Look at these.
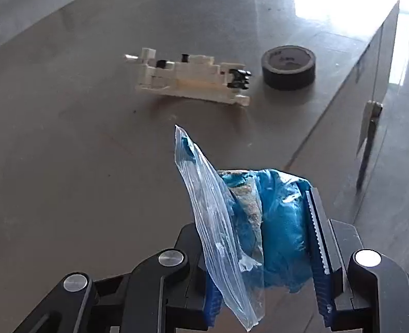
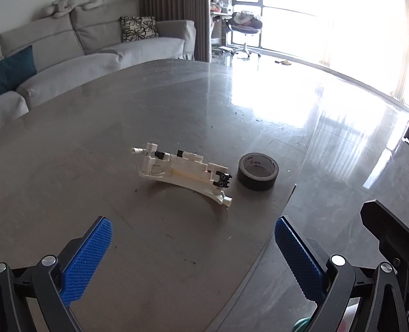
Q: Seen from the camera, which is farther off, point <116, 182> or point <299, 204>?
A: point <299, 204>
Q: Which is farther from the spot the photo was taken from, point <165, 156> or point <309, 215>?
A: point <309, 215>
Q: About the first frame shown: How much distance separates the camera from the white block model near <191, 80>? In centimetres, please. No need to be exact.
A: 27 cm
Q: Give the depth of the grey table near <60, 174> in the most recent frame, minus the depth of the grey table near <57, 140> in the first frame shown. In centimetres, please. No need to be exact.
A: -5 cm
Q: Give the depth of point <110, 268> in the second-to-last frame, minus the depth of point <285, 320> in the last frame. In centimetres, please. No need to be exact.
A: -22 cm
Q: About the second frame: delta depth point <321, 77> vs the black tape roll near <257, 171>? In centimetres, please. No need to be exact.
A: 215 cm
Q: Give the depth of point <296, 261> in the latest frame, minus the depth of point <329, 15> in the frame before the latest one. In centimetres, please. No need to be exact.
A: -26 cm
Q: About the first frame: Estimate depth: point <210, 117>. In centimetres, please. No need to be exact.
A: 25 cm
